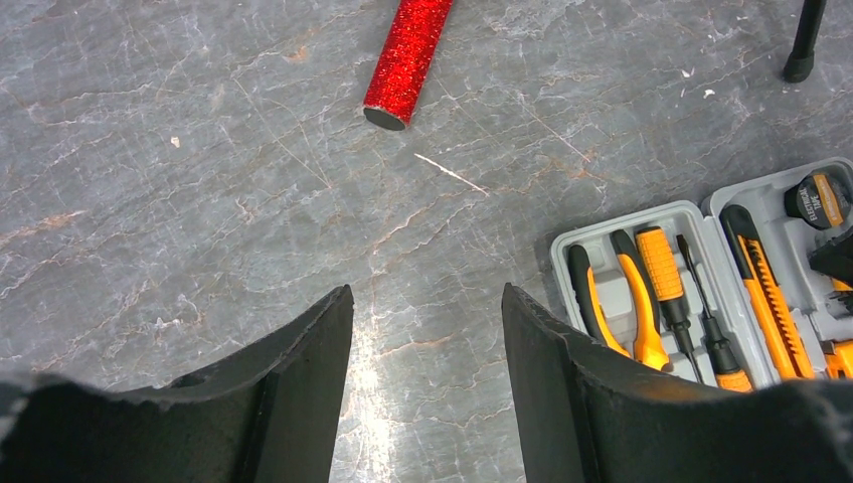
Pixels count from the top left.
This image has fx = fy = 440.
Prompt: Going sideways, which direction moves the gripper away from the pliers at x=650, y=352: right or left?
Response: left

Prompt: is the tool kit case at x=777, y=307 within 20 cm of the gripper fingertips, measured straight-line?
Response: no

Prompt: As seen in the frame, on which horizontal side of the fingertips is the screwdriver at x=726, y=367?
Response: right

